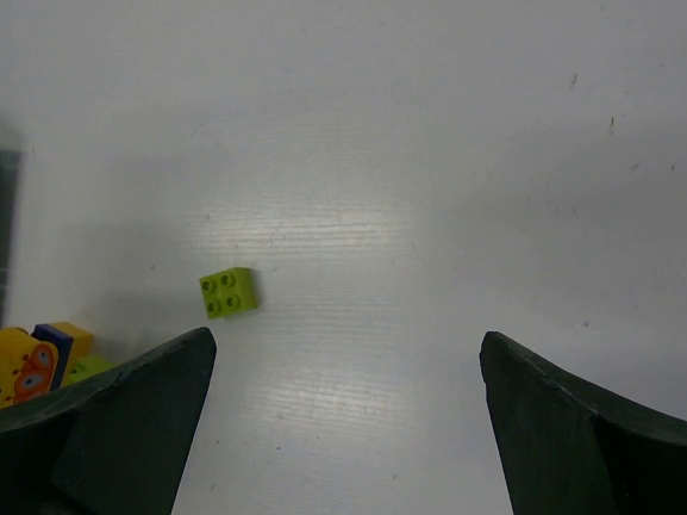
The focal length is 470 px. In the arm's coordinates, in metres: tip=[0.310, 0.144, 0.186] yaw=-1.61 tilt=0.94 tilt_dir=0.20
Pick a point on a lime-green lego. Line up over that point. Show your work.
Lime-green lego: pixel (226, 291)
Where the gripper would land: (433, 318)
Error right in the picture ≈ -0.145 m
Error up in the picture ≈ 0.017 m
Picture right, in the arm's axes = (cos(yaw), sin(yaw)) = (cos(-1.61), sin(-1.61)) = (-0.039, -0.999)
Picture up, in the arm's axes = (-sin(yaw), cos(yaw)) = (0.999, -0.039)
Move = error right × picture right + error up × picture up = -0.145 × (-0.039, -0.999) + 0.017 × (0.999, -0.039) = (0.023, 0.144) m
Goal = tip + move = (0.310, 0.144) + (0.023, 0.144) = (0.333, 0.288) m
Distance to move = √(0.023² + 0.144²) = 0.146 m
Already lined up (within 0.02 m)? 0.146 ≥ 0.02, so no
